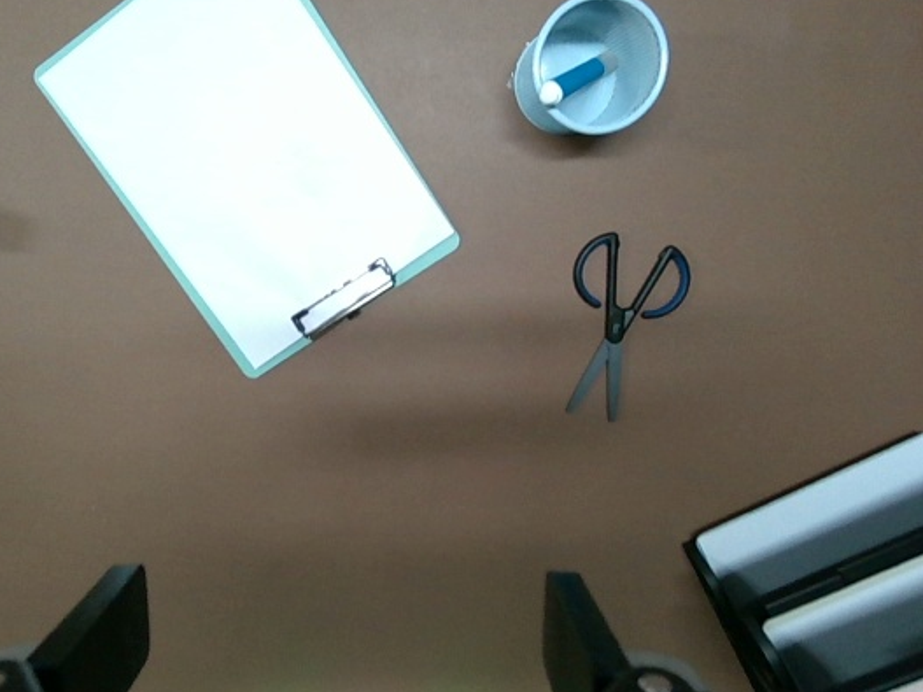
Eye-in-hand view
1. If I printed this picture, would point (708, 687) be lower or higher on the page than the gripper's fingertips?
lower
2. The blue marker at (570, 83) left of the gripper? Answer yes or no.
no
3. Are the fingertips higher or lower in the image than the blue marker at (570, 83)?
lower
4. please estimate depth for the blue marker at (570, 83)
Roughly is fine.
roughly 47 centimetres
